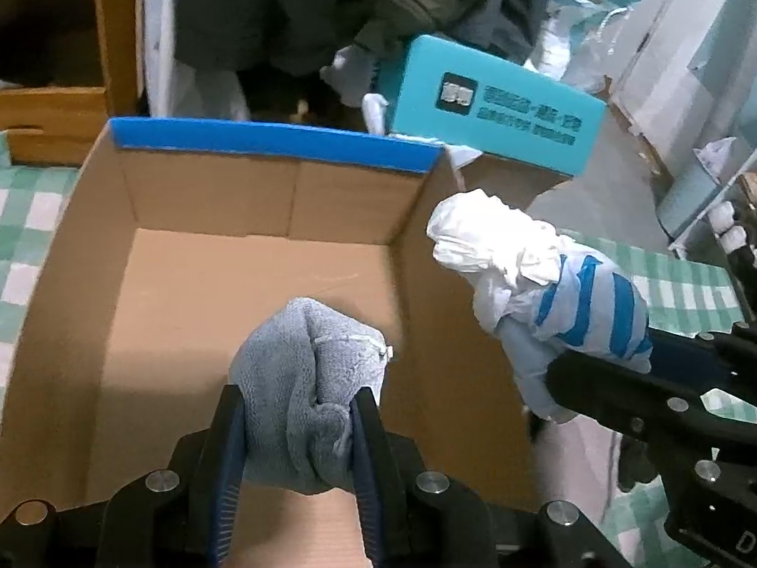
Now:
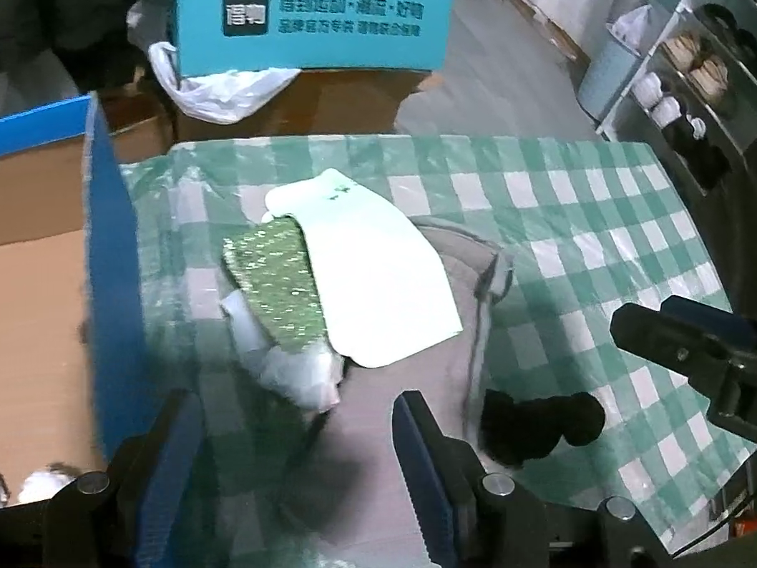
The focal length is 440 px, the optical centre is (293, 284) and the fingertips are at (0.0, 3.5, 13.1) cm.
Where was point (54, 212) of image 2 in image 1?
[337, 223]
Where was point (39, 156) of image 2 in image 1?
[369, 175]
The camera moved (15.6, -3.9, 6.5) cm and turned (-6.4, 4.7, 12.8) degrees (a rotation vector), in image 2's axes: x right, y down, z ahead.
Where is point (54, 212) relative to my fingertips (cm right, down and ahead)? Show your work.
Same point in image 1: (337, 223)
Lens distortion: too large to triangulate
Depth ≈ 26.4 cm
Right of the camera ≈ -16.3 cm
Down from the camera ≈ -4.9 cm
From the fingertips = (right, down, depth) − fingertips = (-16.3, -4.9, 26.4) − (0.0, 3.5, 13.1) = (-16.3, -8.4, 13.3) cm
If I closed now, would that point be between the fingertips? no
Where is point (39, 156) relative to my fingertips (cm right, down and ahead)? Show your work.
Same point in image 1: (369, 175)
Lens distortion: too large to triangulate
Depth ≈ 21.7 cm
Right of the camera ≈ -14.8 cm
Down from the camera ≈ -7.5 cm
From the fingertips = (right, down, depth) − fingertips = (-14.8, -7.5, 21.7) − (0.0, 3.5, 13.1) = (-14.8, -11.0, 8.6) cm
If I closed now, would that point be between the fingertips? no
